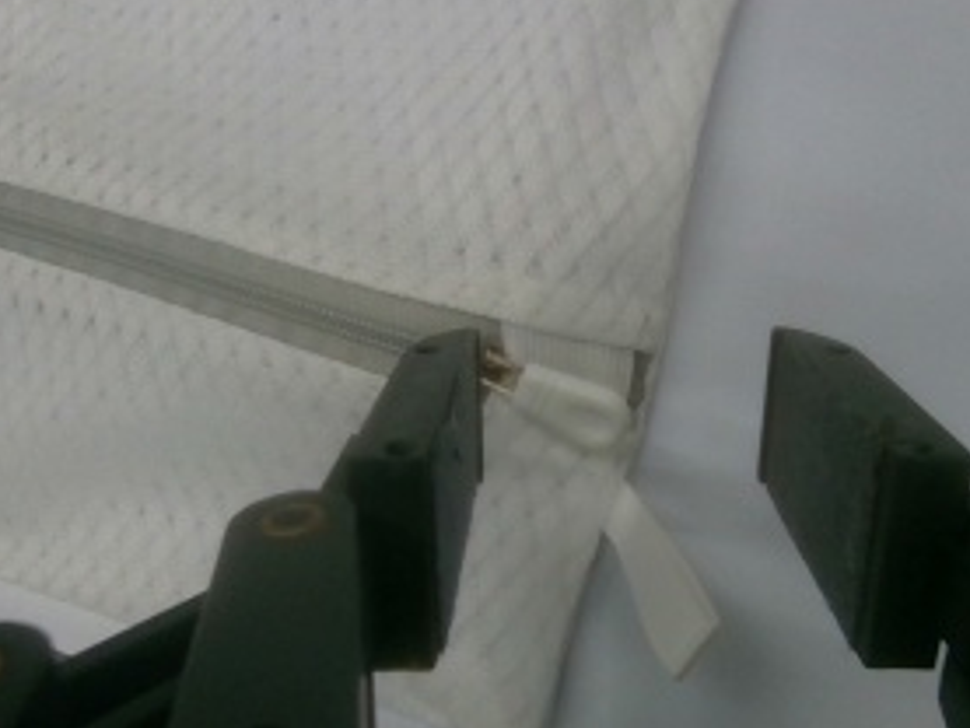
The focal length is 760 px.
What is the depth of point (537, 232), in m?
0.158
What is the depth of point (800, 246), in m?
0.153
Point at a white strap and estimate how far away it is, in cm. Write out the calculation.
Location: (663, 589)
Edges: (630, 593), (684, 561)
Span in pixels = √((684 − 630)² + (593 − 561)²) = 63 px
Physical span ≈ 1.3 cm
Distance = focal length × physical span / span in pixels = 760 × 1.3 / 63 = 15.7 cm
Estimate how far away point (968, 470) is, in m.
0.070
